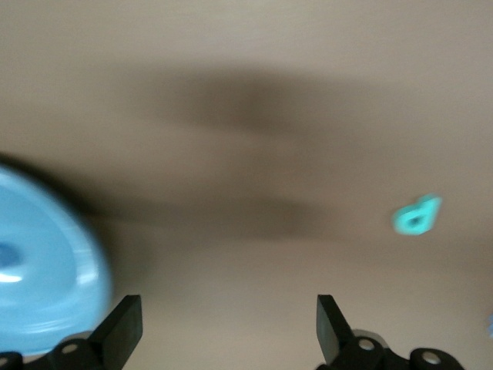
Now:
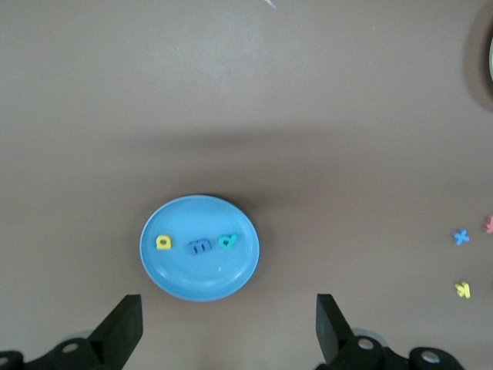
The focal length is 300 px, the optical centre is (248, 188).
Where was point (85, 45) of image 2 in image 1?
out of view
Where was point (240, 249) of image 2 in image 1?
[72, 277]
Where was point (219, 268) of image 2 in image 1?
[33, 302]
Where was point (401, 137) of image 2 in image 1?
[455, 115]
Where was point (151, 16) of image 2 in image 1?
out of view
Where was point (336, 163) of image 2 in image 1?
[292, 145]
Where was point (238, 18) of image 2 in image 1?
out of view
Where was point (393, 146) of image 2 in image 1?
[429, 131]
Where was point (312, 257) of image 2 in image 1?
[217, 312]
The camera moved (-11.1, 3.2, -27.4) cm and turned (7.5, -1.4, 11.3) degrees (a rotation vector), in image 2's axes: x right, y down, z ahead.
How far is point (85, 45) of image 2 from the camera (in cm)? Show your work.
In image 1: out of view, so can't triangulate
Depth ≈ 41.5 cm
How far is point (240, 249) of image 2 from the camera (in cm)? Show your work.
In image 1: (72, 277)
Lens distortion: small
With the camera's turn undone = (72, 277) rotated by (-7.5, 1.4, -11.3) degrees = (98, 354)
Disparity in x = 98 - 240 = -142 px
Pixels from centre = 98 - 248 = -150 px
Depth = (focal length * move right - pixels from centre * move ahead) / disparity = (300 * (-11.1) - (-150) * (-27.4)) / (-142) = (-3330 - 4110) / (-142) = -7440 / (-142) = 52.4 cm
